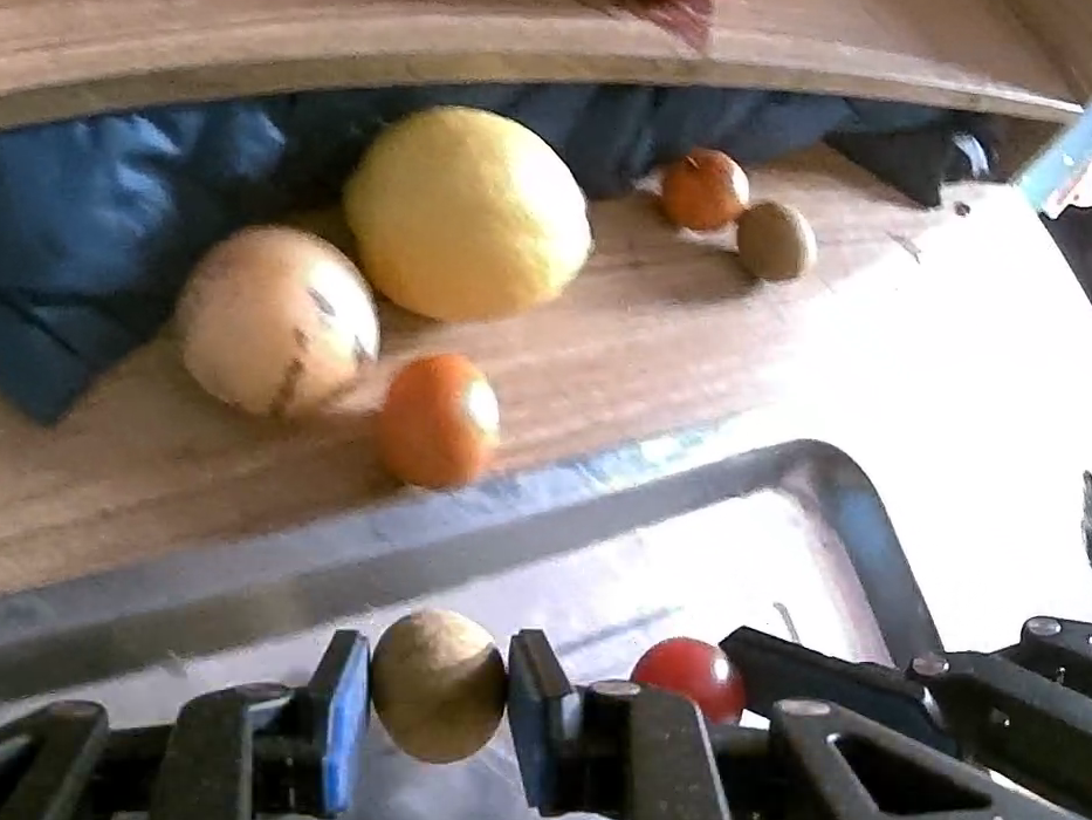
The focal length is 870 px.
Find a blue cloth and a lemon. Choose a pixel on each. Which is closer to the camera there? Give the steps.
Blue cloth: at (49, 246), depth ≈ 18.4 cm
Lemon: at (465, 214), depth ≈ 20.5 cm
Depths: 18.4 < 20.5
Closer to the camera: blue cloth
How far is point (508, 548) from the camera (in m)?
0.210
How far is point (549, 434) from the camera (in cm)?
23.7
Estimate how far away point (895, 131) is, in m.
0.325
